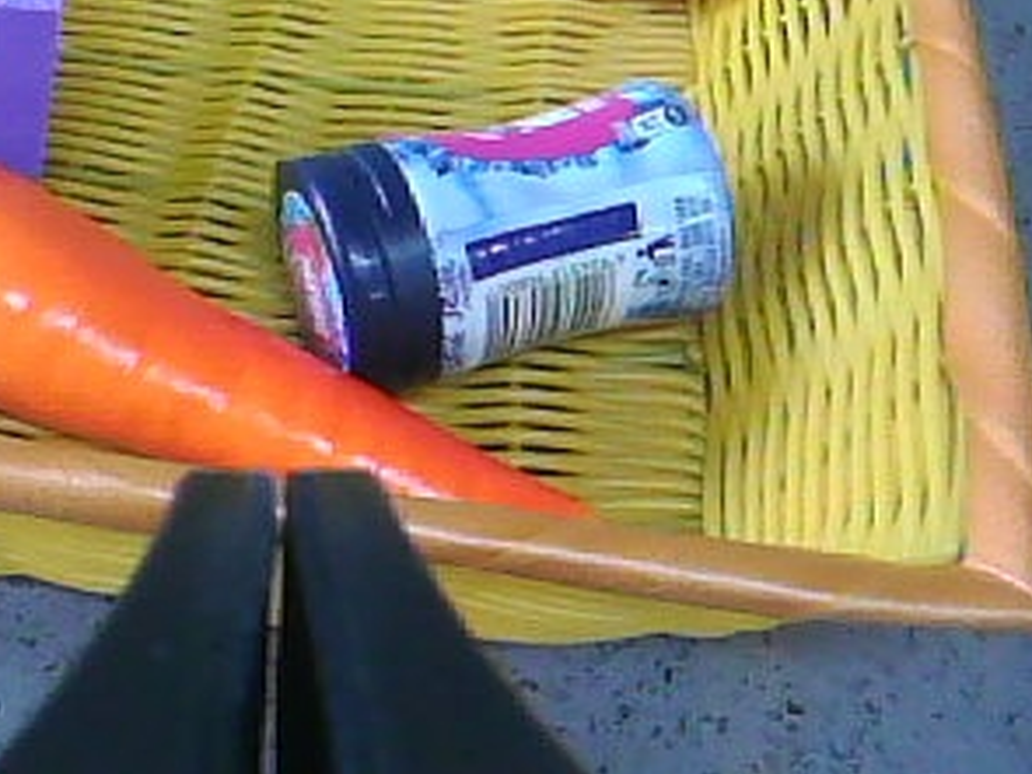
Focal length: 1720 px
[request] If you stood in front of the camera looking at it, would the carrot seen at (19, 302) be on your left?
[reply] no
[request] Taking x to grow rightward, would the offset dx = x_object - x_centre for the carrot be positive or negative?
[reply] negative
